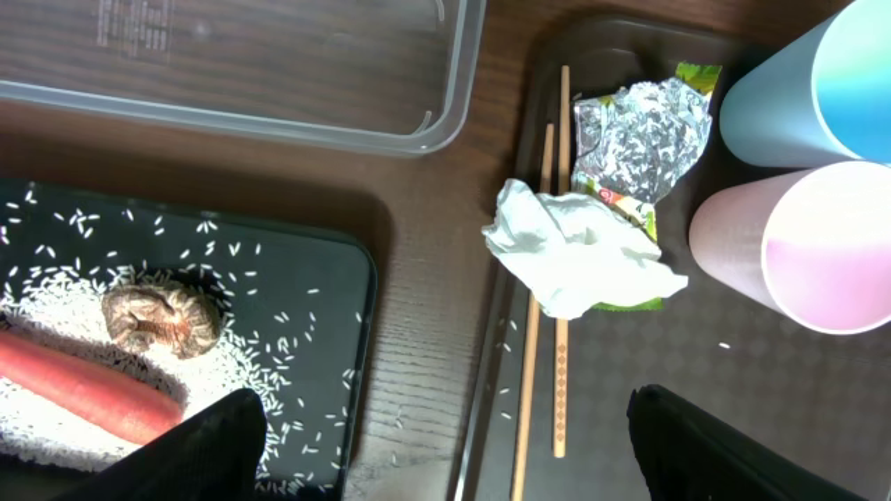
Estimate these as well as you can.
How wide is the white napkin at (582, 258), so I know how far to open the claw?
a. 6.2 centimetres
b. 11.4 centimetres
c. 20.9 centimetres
a. 6.2 centimetres
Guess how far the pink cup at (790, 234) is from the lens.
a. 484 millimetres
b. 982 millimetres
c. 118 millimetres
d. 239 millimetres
d. 239 millimetres
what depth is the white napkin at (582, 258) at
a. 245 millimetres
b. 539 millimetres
a. 245 millimetres
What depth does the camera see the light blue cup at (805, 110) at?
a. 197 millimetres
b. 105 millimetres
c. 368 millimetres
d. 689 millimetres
a. 197 millimetres
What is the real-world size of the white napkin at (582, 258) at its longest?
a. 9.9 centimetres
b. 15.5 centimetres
a. 9.9 centimetres
